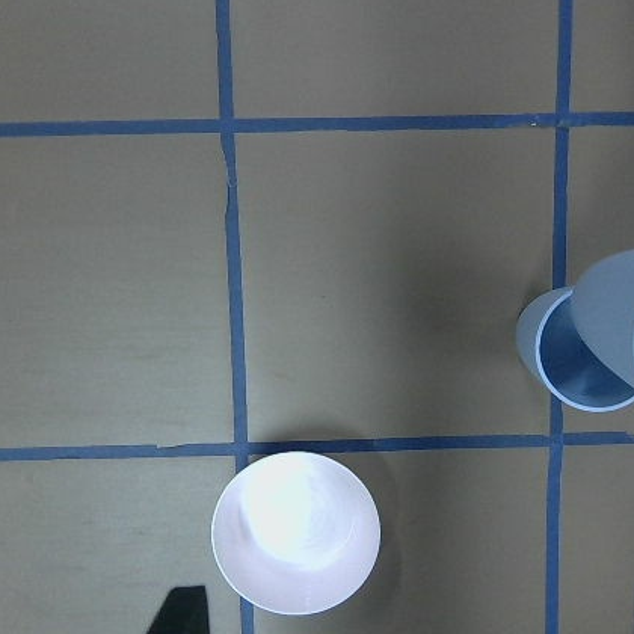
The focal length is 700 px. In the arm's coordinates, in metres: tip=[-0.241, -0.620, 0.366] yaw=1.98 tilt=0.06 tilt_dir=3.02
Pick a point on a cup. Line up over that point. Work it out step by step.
Cup: pixel (551, 350)
Spot straight below the gripper: (370, 391)
Gap right in the picture ≈ 0.121 m
Gap up in the picture ≈ 0.033 m
Picture right, in the arm's axes = (cos(yaw), sin(yaw)) = (cos(1.98), sin(1.98)) = (-0.398, 0.917)
Picture up, in the arm's axes = (-sin(yaw), cos(yaw)) = (-0.917, -0.398)
Move = gap right × picture right + gap up × picture up = 0.121 × (-0.398, 0.917) + 0.033 × (-0.917, -0.398) = (-0.078, 0.098) m
Goal = tip + move = (-0.241, -0.620) + (-0.078, 0.098) = (-0.319, -0.522) m
Length of the move = √((-0.078)² + 0.098²) = 0.125 m
Lined up already (within 0.02 m)? 0.125 ≥ 0.02, so no
